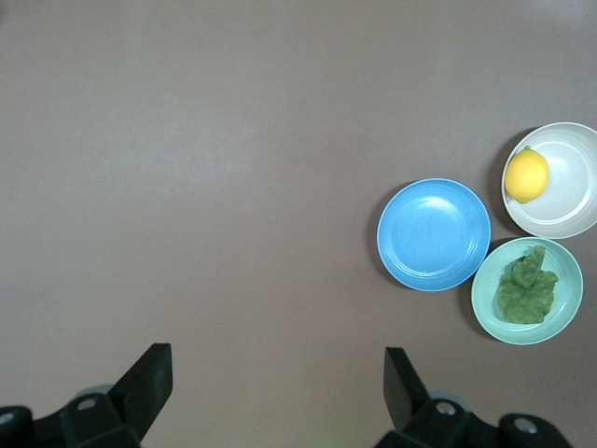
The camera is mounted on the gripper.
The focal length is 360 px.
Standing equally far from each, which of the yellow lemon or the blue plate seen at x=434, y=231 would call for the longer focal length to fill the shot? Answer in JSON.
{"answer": "the yellow lemon"}
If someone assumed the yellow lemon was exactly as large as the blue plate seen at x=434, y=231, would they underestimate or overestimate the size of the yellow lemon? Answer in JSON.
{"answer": "overestimate"}
